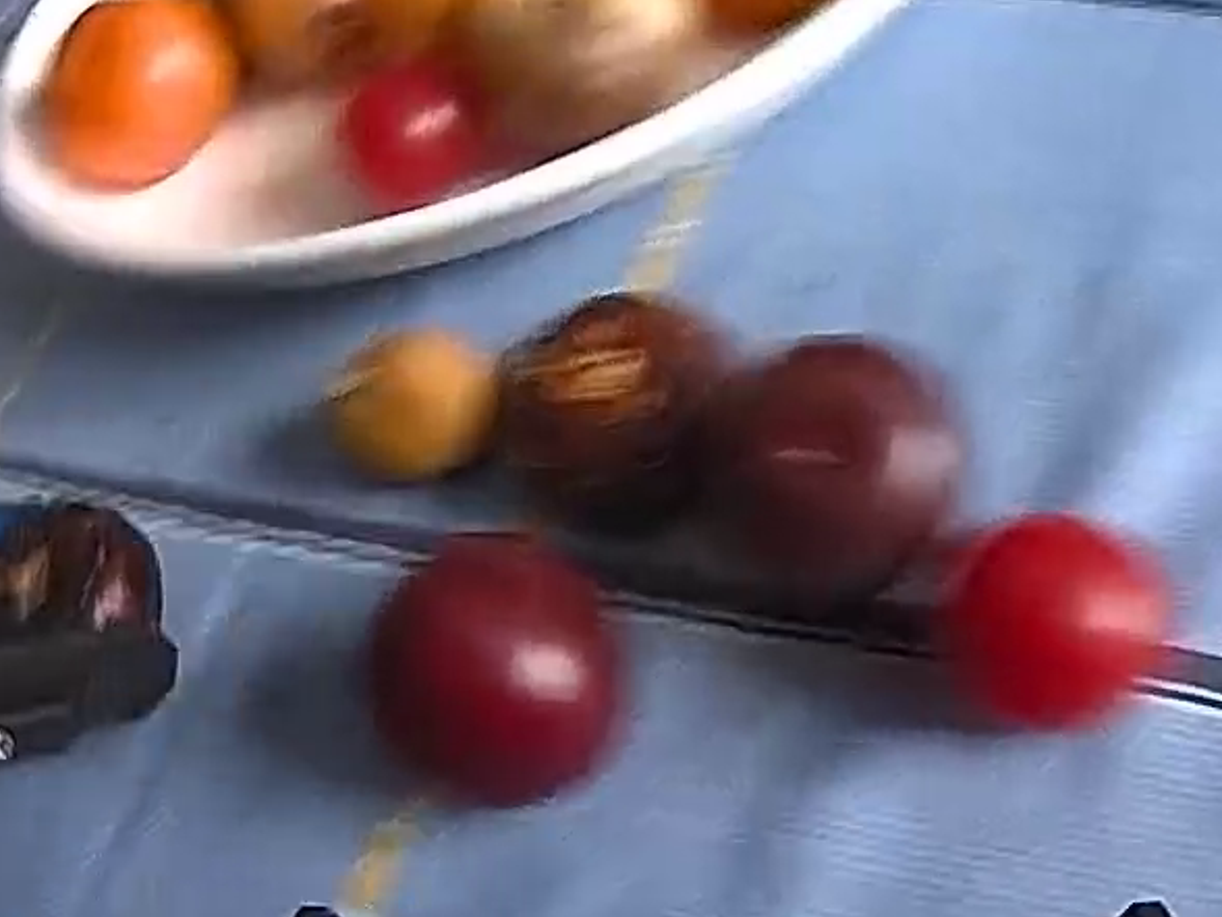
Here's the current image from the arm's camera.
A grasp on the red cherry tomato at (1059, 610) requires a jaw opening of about 1.2 in.
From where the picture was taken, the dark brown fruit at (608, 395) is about 8.0 in away.
